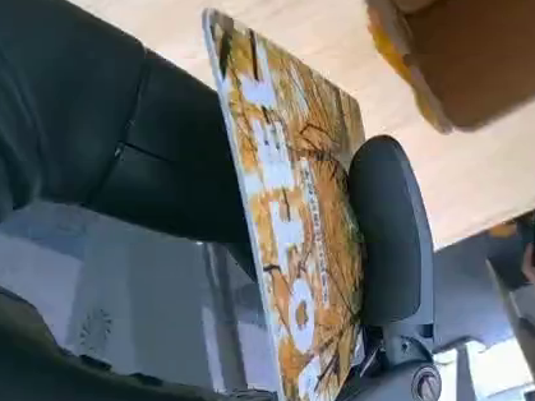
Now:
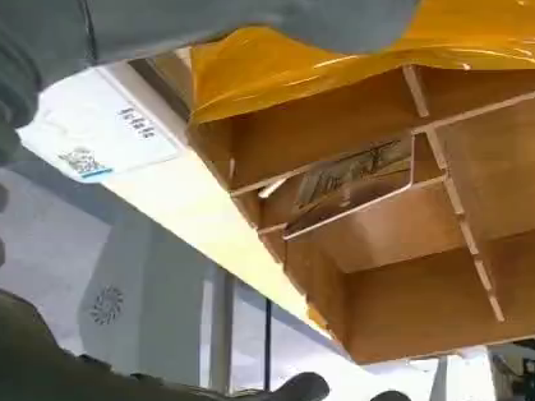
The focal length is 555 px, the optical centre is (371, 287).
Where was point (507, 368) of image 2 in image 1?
out of view
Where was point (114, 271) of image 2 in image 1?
[96, 293]
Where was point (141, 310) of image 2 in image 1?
[134, 328]
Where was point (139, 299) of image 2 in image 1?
[130, 316]
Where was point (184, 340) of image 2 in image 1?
[189, 354]
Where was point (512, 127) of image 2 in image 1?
out of view
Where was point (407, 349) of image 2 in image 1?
out of view
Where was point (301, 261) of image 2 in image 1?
out of view
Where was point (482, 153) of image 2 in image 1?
out of view
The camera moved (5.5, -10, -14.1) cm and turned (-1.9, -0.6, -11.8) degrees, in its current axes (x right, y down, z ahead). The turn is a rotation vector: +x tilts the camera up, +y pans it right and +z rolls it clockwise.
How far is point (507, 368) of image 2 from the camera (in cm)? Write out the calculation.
Match in image 1: out of view, so can't triangulate
Estimated depth ≈ 219.2 cm
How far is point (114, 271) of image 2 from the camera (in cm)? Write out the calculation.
Match in image 1: (96, 293)
Lens distortion: small
Corrected for the turn = (96, 293) rotated by (1.9, 0.6, 11.8) degrees = (109, 219)
Parallax in y = 219 − 271 = -52 px
Pixels from centre = 219 − 287 = -68 px
Depth = (focal length × move down − pixels from centre × move ahead) ÷ parallax = (555 × (-10) − (-68) × (-14.1)) ÷ (-52) = (-5550 − 958.8) ÷ (-52) = -6508.8 ÷ (-52) = 125.2 cm
